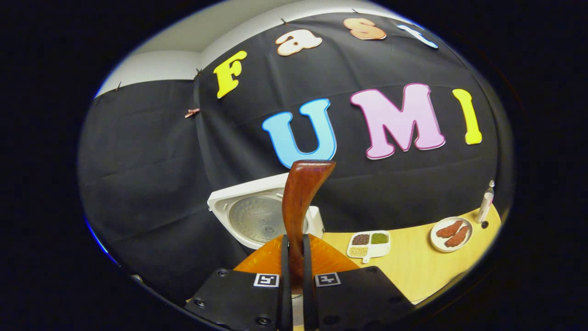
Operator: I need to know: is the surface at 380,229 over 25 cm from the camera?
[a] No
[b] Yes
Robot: b
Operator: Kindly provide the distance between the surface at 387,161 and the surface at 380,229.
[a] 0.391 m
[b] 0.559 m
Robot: a
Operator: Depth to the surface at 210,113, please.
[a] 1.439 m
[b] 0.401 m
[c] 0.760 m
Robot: c
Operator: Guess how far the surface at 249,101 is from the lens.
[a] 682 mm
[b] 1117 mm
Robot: a
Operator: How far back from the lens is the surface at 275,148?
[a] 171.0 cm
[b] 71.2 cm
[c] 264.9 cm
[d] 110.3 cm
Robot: b
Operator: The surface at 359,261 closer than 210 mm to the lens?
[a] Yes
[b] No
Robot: b
